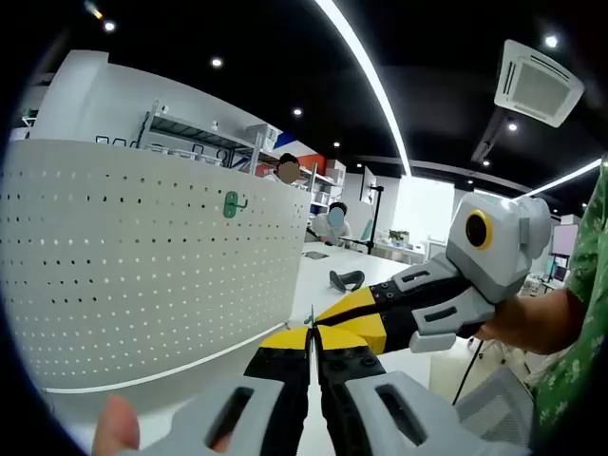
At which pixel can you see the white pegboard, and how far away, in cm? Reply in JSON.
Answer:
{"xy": [142, 256], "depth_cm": 19.8}

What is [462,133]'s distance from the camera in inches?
98.53

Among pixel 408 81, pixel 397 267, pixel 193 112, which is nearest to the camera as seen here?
pixel 397 267

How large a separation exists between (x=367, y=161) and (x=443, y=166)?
2198 mm

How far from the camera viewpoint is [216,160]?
6.622 feet

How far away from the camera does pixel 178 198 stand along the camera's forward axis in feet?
0.757

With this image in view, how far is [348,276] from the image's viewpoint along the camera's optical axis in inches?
36.54

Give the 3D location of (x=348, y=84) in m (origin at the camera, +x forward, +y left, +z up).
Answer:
(2.255, -0.556, 2.118)

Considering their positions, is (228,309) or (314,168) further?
(314,168)

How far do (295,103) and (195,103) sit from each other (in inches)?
69.42

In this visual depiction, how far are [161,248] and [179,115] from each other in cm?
273.0

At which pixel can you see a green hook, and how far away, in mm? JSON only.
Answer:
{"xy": [233, 203], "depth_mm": 310}

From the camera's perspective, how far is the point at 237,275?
355mm

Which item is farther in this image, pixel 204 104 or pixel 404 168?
pixel 404 168

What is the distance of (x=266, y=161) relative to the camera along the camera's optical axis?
312.6 cm

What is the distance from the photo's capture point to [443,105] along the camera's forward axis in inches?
80.21

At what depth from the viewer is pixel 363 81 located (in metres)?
2.099

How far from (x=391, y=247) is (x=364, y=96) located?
2469 millimetres

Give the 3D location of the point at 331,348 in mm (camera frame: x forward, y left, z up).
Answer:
(78, -10, -51)
